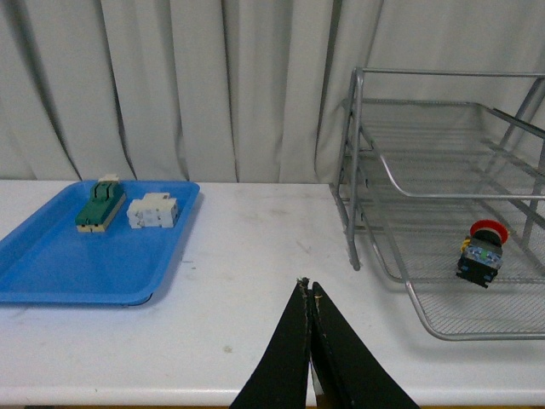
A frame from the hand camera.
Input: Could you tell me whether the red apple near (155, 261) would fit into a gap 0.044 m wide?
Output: not in the image
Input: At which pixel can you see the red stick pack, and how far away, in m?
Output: not visible
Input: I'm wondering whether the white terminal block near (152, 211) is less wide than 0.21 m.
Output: yes
